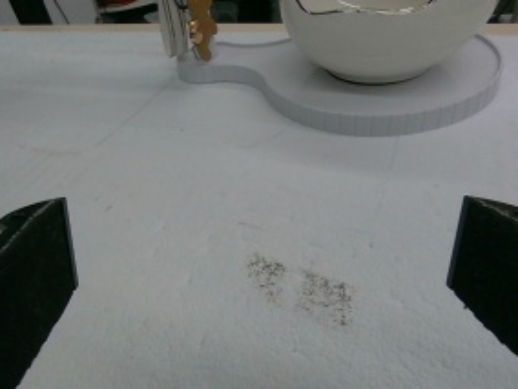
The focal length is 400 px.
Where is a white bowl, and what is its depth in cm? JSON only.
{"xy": [376, 28], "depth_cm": 22.4}
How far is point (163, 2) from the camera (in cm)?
31.1
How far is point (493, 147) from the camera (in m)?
0.23
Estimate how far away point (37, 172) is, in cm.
28.7
